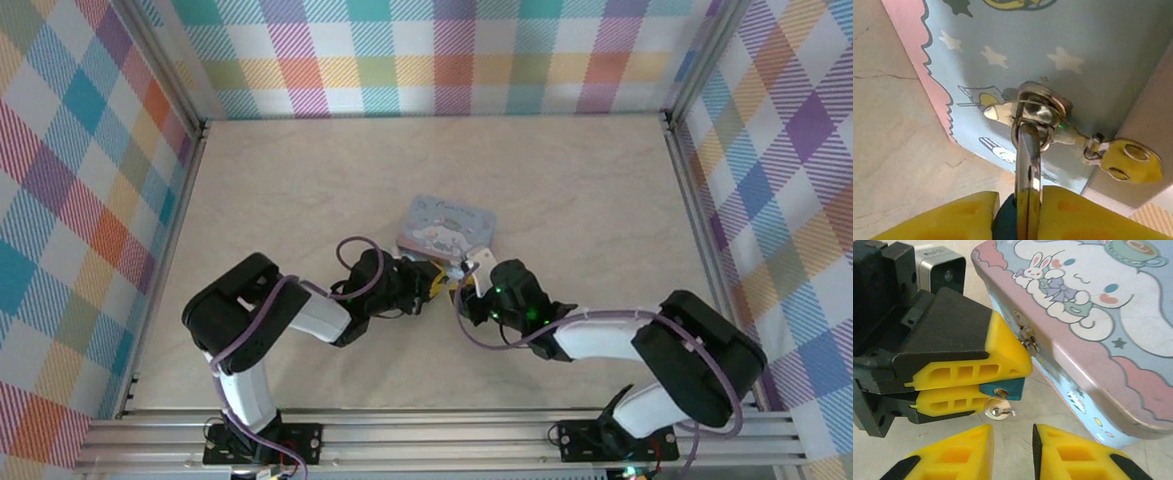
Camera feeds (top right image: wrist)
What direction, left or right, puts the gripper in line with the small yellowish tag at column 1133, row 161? Right
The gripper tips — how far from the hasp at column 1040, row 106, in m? 0.032 m
